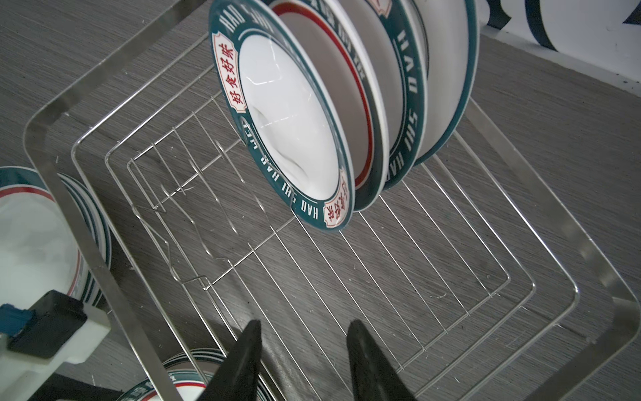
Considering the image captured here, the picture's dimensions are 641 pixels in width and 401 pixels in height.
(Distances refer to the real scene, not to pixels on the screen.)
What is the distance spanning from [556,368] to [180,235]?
47.1 cm

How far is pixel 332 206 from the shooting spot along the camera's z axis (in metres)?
0.186

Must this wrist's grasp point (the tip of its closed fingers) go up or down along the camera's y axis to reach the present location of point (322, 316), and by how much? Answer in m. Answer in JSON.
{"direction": "down", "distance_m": 0.079}

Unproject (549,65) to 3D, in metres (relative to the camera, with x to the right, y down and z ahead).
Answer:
(0.306, -0.161, 0.283)

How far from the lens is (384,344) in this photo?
268 millimetres

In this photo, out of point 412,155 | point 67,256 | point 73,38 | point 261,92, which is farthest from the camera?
point 73,38

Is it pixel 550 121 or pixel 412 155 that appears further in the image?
pixel 550 121

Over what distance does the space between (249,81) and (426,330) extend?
0.316m

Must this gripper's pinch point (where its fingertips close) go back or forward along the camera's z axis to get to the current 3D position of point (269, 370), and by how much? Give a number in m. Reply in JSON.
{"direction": "back", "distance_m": 0.019}

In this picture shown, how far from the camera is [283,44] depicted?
120 millimetres

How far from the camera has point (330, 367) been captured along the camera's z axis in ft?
0.885

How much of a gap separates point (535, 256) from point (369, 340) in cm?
31.4

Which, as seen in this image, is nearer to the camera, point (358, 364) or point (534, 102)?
point (358, 364)

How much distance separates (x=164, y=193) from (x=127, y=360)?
0.663 ft

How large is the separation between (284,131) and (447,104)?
0.116m

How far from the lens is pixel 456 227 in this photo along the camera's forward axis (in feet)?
0.898

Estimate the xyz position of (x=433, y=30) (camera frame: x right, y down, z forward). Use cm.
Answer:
(7.3, -9.3, 12.9)

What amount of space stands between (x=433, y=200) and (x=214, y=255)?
0.925 ft

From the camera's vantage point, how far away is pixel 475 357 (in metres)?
0.262

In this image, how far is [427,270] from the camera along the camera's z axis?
0.272 metres

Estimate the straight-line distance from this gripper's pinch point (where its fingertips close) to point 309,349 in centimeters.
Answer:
21.2

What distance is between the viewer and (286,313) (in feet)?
0.908

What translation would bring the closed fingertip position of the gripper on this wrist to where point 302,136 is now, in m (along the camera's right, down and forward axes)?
(-0.002, -0.096, 0.072)

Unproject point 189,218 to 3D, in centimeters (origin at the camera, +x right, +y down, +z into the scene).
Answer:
(-15.1, 1.9, 28.9)

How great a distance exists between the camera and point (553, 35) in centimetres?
29.3

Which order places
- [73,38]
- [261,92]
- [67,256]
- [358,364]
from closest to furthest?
[358,364] → [261,92] → [67,256] → [73,38]

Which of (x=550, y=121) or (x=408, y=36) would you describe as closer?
(x=408, y=36)
